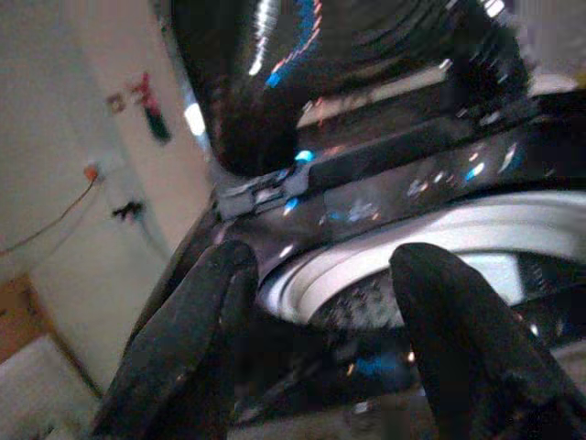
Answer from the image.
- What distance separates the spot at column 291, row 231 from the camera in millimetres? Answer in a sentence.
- The spot at column 291, row 231 lies at roughly 547 mm from the camera.
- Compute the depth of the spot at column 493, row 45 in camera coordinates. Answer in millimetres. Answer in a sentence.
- The camera sees the spot at column 493, row 45 at a depth of 486 mm.
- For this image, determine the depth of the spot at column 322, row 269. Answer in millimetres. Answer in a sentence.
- From where the picture was taken, the spot at column 322, row 269 is about 590 mm away.
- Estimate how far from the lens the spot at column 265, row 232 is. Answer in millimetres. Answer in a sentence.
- By my estimate, the spot at column 265, row 232 is 532 mm from the camera.
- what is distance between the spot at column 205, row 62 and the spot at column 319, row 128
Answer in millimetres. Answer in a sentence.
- Taking depth into account, the spot at column 205, row 62 and the spot at column 319, row 128 are 168 mm apart.
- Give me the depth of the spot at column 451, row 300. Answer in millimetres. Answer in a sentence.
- Looking through the camera, the spot at column 451, row 300 is about 75 mm away.
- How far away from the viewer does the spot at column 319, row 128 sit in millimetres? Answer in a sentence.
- From the viewpoint of this photo, the spot at column 319, row 128 is 508 mm away.
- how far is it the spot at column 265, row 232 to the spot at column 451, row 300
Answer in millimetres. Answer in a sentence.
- The estimated distance from the spot at column 451, row 300 to the spot at column 265, row 232 is 463 mm.
